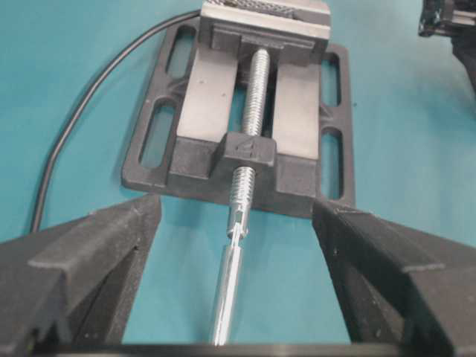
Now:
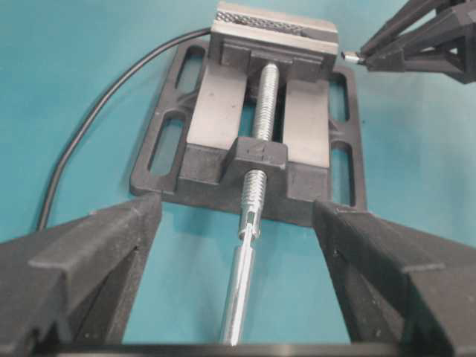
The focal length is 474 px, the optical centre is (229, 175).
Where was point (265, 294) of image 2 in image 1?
[253, 286]
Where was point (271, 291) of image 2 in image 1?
[260, 283]
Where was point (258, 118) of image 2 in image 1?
[248, 110]
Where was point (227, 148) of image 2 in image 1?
[217, 141]
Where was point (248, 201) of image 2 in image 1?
[237, 200]
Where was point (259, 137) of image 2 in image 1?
[248, 131]
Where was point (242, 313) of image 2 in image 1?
[230, 311]
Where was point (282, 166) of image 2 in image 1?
[271, 163]
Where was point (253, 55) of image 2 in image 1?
[243, 40]
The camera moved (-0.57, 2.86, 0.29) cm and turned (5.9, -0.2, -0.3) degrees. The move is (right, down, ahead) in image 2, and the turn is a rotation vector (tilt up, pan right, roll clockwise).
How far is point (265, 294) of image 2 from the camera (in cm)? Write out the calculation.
In image 1: (253, 286)
Lens distortion: small
With the camera's turn undone = (253, 286) rotated by (-5.9, 0.2, 0.3) degrees = (255, 339)
Shift in y = 339 − 294 = 45 px
Pixels from centre = 339 − 175 = 164 px
Depth = (focal length × move down − pixels from centre × move ahead) ÷ shift = (474 × 2.86 − 164 × 0.29) ÷ 45 = (1355.64 − 47.56) ÷ 45 = 1308.08 ÷ 45 = 29.1 cm
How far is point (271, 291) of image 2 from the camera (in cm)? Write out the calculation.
In image 1: (260, 283)
Lens distortion: small
With the camera's turn undone = (260, 283) rotated by (-5.9, 0.2, 0.3) degrees = (262, 336)
Shift in y = 336 − 291 = 45 px
Pixels from centre = 336 − 175 = 161 px
Depth = (focal length × move down − pixels from centre × move ahead) ÷ shift = (474 × 2.86 − 161 × 0.29) ÷ 45 = (1355.64 − 46.69) ÷ 45 = 1308.95 ÷ 45 = 29.1 cm
